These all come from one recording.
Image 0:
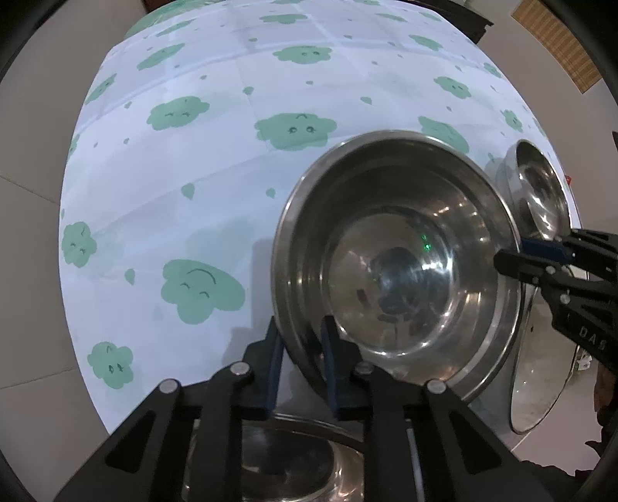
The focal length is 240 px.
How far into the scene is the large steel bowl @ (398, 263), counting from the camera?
Looks like 17 cm.

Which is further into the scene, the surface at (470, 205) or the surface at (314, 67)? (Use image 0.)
The surface at (314, 67) is deeper.

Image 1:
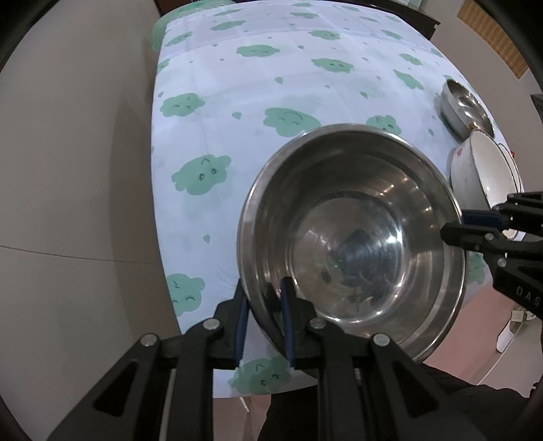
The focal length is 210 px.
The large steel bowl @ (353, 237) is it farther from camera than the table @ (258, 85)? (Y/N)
N

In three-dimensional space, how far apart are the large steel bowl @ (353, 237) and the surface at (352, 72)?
About 27 cm, straight-line.

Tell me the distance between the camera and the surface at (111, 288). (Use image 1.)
Estimated at 36 cm.

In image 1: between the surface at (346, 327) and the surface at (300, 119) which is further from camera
The surface at (300, 119) is further away.

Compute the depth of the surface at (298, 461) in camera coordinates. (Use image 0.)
Depth: 14 cm.

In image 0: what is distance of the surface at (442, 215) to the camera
16 cm from the camera.

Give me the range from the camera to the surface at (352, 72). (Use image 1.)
It's roughly 23 cm from the lens.

